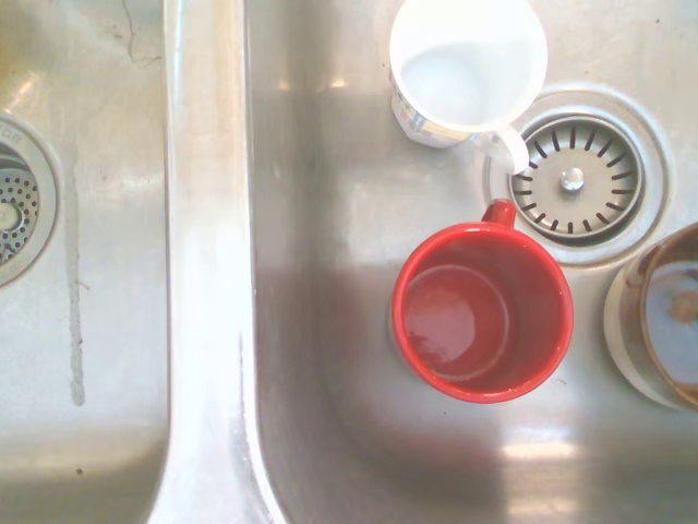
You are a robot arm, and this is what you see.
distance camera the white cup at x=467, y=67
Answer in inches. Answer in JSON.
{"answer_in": 15.9}
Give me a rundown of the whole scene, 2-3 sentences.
A double-basin stainless steel sink seen from above, with a drain in each basin. The right basin holds a white mug, a red mug and a brown and cream vessel cut off by the right edge. The left basin has no dishes in view, just some stains and specks.
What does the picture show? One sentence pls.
A top-down view of a metal kitchen sink with a few mugs sitting in one basin.
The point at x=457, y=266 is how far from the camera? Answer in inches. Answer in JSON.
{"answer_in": 16.2}
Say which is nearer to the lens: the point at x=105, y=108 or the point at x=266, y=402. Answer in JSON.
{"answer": "point at x=266, y=402"}
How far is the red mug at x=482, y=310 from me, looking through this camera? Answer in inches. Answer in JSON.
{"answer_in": 16.3}
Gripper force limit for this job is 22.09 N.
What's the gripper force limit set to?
22.09 N
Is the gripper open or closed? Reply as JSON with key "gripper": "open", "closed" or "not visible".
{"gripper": "not visible"}
